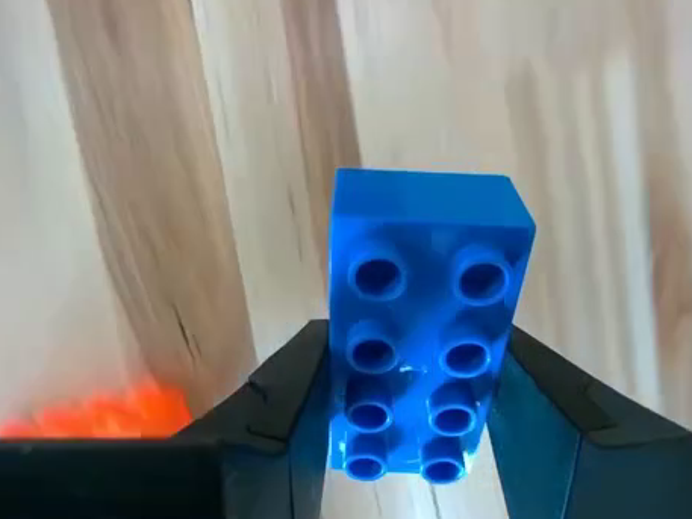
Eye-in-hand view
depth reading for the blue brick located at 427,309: 83 mm
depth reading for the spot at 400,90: 154 mm
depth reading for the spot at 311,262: 161 mm
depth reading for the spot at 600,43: 150 mm
